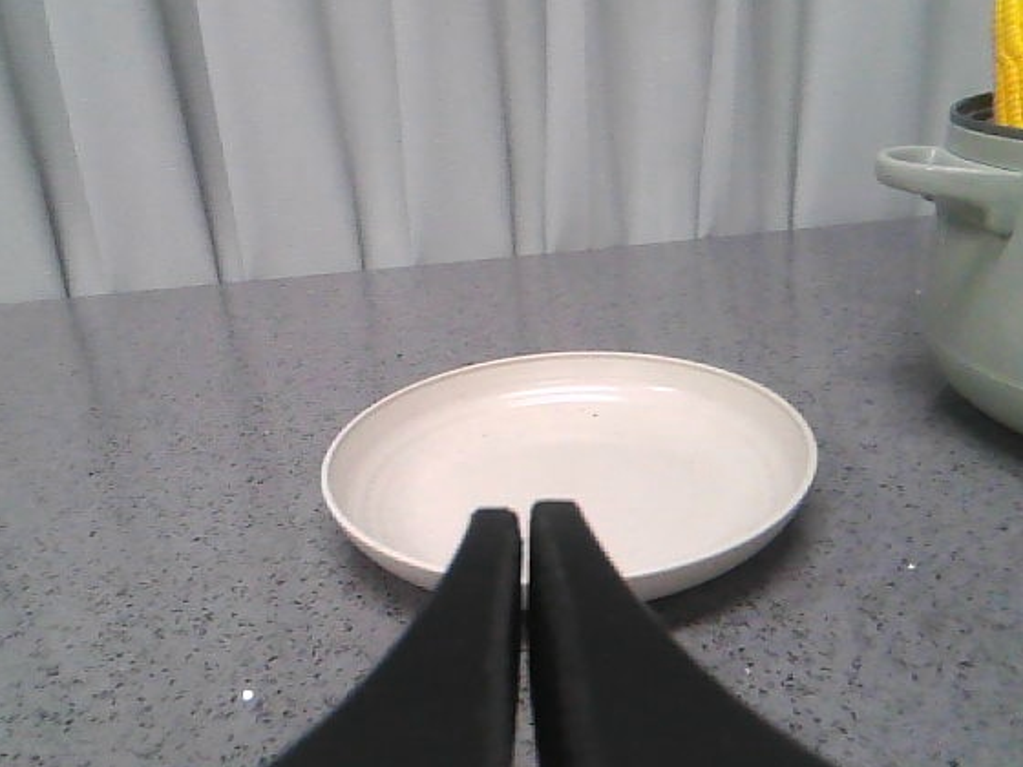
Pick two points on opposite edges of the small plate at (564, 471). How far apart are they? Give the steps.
Actual size ≈ 19.1 cm
Edge pixels: (326, 460), (809, 484)
Size in pixels = √((809 - 326)² + (484 - 460)²) = 484 px
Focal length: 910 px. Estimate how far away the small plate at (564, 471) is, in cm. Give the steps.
Depth = focal length · actual size / size in pixels = 910 · 19.1 / 484 = 35.9 cm
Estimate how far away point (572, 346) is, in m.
0.559
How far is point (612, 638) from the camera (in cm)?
8.4
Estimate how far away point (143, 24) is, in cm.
69.0
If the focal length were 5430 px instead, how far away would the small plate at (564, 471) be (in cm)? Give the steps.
Depth = focal length · actual size / size in pixels = 5430 · 19.1 / 484 = 214.3 cm
